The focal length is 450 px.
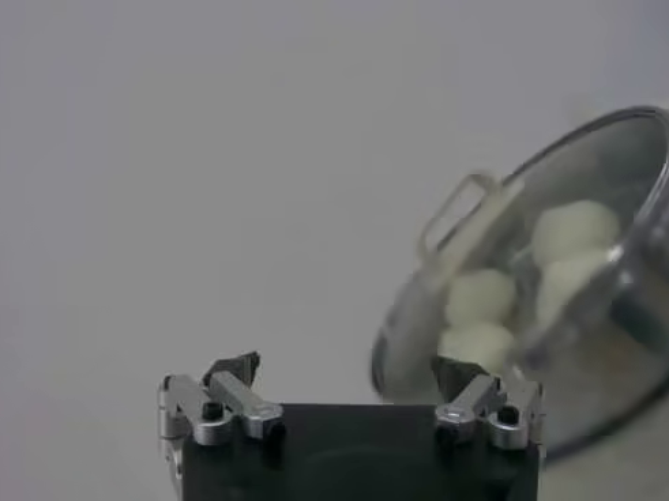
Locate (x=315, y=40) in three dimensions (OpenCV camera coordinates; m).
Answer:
(-0.025, -0.278, 0.591)

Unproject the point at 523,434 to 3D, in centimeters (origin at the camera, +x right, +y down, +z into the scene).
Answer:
(6.0, 5.9, 14.2)

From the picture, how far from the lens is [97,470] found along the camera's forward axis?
57.1 cm

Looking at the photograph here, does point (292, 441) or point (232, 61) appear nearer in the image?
point (292, 441)

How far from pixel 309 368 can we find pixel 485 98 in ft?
1.467

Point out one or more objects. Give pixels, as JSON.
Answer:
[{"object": "baozi", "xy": [572, 229]}]

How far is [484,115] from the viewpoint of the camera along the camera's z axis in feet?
2.073

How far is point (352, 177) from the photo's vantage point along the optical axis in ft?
2.001

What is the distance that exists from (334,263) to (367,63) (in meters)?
0.273

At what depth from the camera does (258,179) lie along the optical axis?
1.941ft

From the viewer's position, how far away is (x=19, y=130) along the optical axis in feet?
1.772

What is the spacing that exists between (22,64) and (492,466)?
2.149 feet

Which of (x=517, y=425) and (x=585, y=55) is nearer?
(x=517, y=425)

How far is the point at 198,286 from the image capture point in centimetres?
58.4

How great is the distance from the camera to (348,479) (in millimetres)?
126

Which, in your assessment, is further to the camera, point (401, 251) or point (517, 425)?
point (401, 251)

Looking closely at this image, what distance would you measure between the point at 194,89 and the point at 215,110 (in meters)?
0.038

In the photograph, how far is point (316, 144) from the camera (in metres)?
0.601
